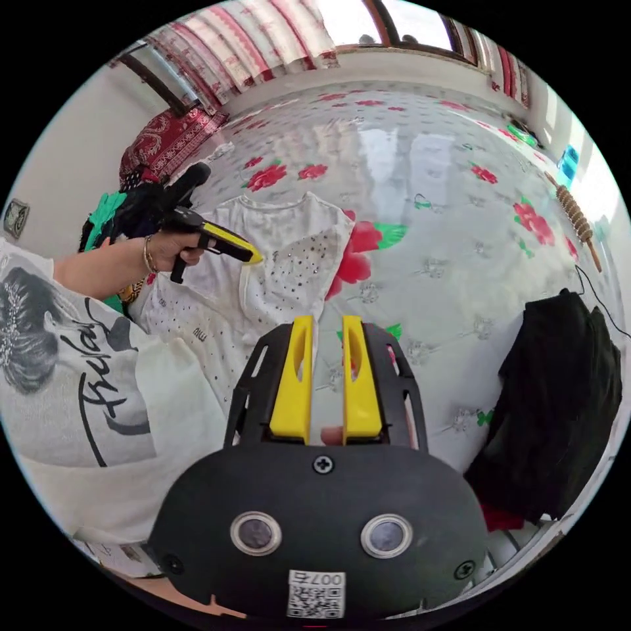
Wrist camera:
**Question:** whether the spot at (338, 277) is farther from the viewer than the spot at (215, 194)
Yes or no?
**Answer:** no

**Question:** Say the depth of the spot at (169, 321). Give it in cm.
**Answer:** 44.0

**Question:** depth from camera for the spot at (323, 415)
Give it in cm.
**Answer:** 28.3

**Question:** Based on this photo, what's the distance between the spot at (323, 415) and the spot at (338, 277)? Give it in cm.
**Answer:** 24.5

